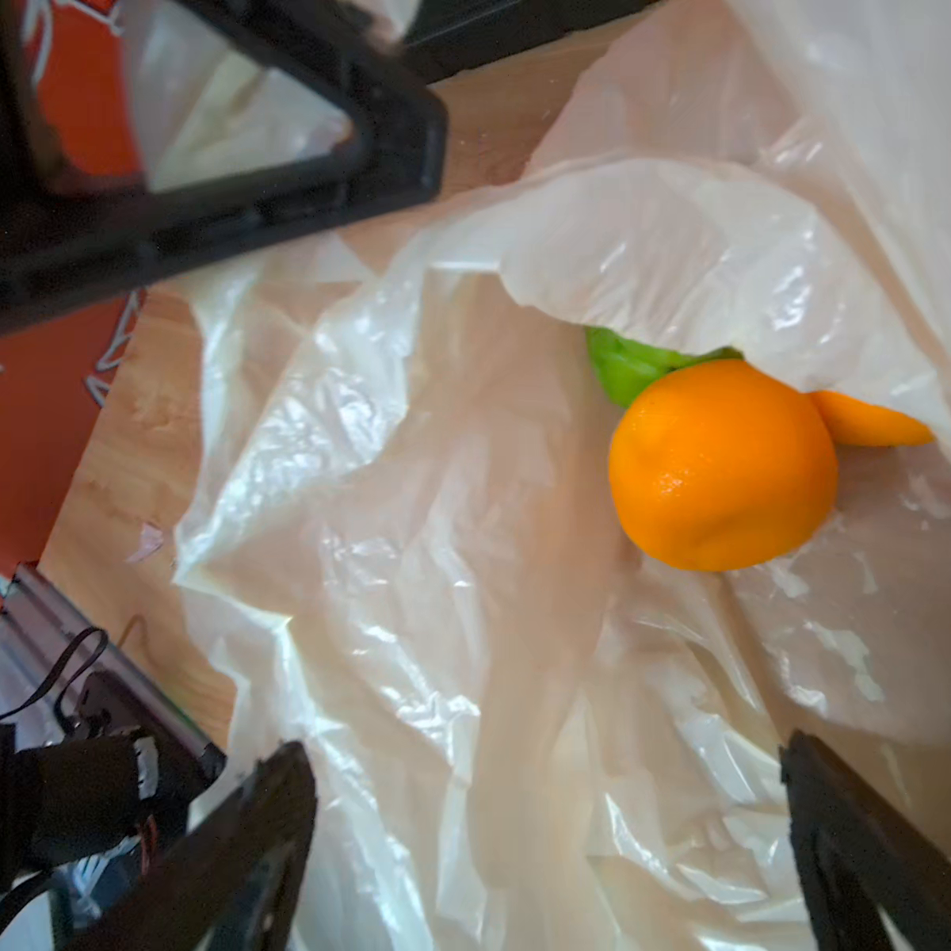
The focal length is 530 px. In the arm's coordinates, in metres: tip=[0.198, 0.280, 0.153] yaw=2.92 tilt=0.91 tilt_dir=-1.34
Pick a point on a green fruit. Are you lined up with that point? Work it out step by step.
Green fruit: pixel (629, 364)
Where the gripper would land, going straight down: (707, 704)
Error right in the picture ~ -0.011 m
Error up in the picture ~ 0.115 m
Picture right, in the arm's axes = (cos(yaw), sin(yaw)) = (cos(2.92), sin(2.92)) = (-0.976, 0.220)
Picture up, in the arm's axes = (-sin(yaw), cos(yaw)) = (-0.220, -0.976)
Move = error right * picture right + error up * picture up = -0.011 * (-0.976, 0.220) + 0.115 * (-0.220, -0.976) = (-0.015, -0.115) m
New position = tip + move = (0.198, 0.280) + (-0.015, -0.115) = (0.183, 0.165) m
Distance to move = sqrt((-0.015)**2 + (-0.115)**2) = 0.116 m
Lined up (within 0.02 m)? 0.116 >= 0.02, so no
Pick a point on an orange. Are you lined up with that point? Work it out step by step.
Orange: pixel (724, 467)
Where the gripper would land, going straight down: (707, 704)
Error right in the picture ~ 0.024 m
Error up in the picture ~ 0.067 m
Picture right, in the arm's axes = (cos(yaw), sin(yaw)) = (cos(2.92), sin(2.92)) = (-0.976, 0.220)
Picture up, in the arm's axes = (-sin(yaw), cos(yaw)) = (-0.220, -0.976)
Move = error right * picture right + error up * picture up = 0.024 * (-0.976, 0.220) + 0.067 * (-0.220, -0.976) = (-0.038, -0.060) m
New position = tip + move = (0.198, 0.280) + (-0.038, -0.060) = (0.160, 0.220) m
Distance to move = sqrt((-0.038)**2 + (-0.060)**2) = 0.071 m
Lined up (within 0.02 m)? 0.071 >= 0.02, so no
